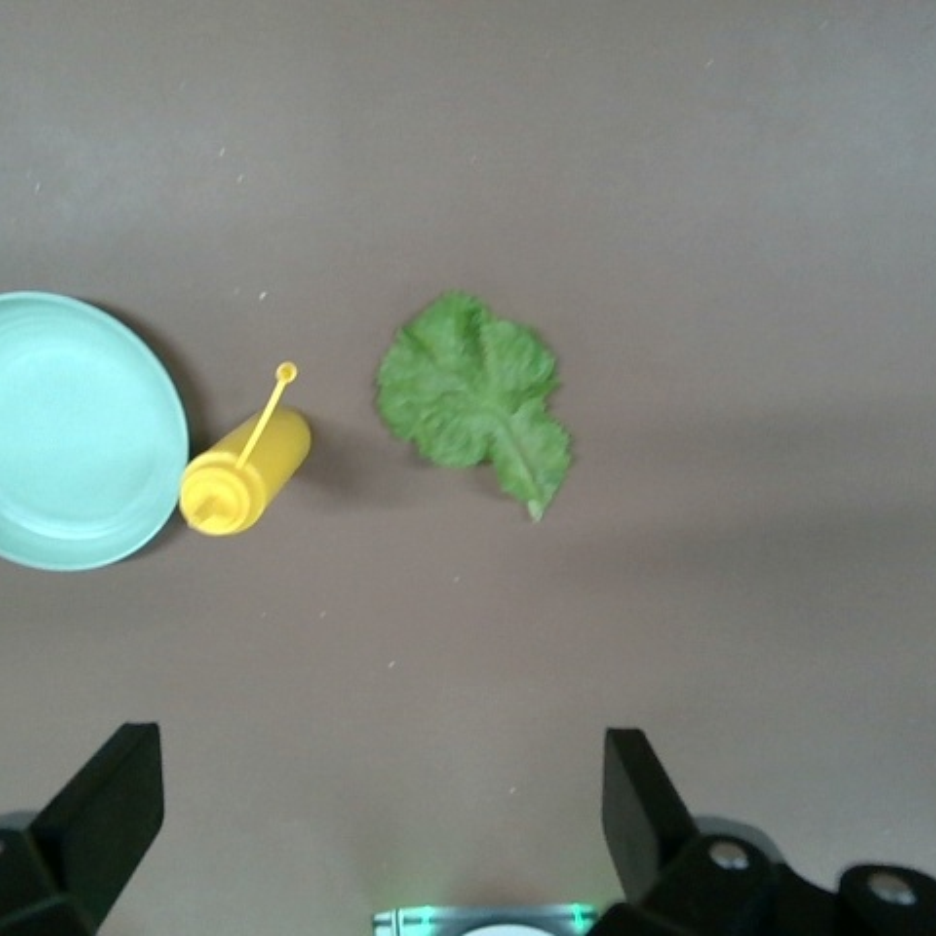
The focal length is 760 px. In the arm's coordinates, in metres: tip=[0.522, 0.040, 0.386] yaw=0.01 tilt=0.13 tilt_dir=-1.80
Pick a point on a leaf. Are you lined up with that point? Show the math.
Leaf: pixel (467, 375)
Going straight down, the gripper lands at: (435, 428)
Offset right in the image ≈ 0.022 m
Offset up in the image ≈ 0.037 m
Image right, in the arm's axes = (cos(yaw), sin(yaw)) = (cos(0.01), sin(0.01)) = (1.000, 0.010)
Image up, in the arm's axes = (-sin(yaw), cos(yaw)) = (-0.010, 1.000)
Move = offset right × image right + offset up × image up = 0.022 × (1.000, 0.010) + 0.037 × (-0.010, 1.000) = (0.022, 0.037) m
Goal = tip + move = (0.522, 0.040) + (0.022, 0.037) = (0.544, 0.077) m
Distance to move = √(0.022² + 0.037²) = 0.043 m
Lined up (within 0.02 m)? 0.043 ≥ 0.02, so no
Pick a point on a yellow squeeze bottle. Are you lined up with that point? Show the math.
Yellow squeeze bottle: pixel (233, 478)
Going straight down, the gripper lands at: (435, 428)
Offset right in the image ≈ -0.102 m
Offset up in the image ≈ 0.000 m
Image right, in the arm's axes = (cos(yaw), sin(yaw)) = (cos(0.01), sin(0.01)) = (1.000, 0.010)
Image up, in the arm's axes = (-sin(yaw), cos(yaw)) = (-0.010, 1.000)
Move = offset right × image right + offset up × image up = -0.102 × (1.000, 0.010) + 0.000 × (-0.010, 1.000) = (-0.102, -0.001) m
Goal = tip + move = (0.522, 0.040) + (-0.102, -0.001) = (0.420, 0.039) m
Distance to move = √((-0.102)² + (-0.001)²) = 0.102 m
Lined up (within 0.02 m)? 0.102 ≥ 0.02, so no
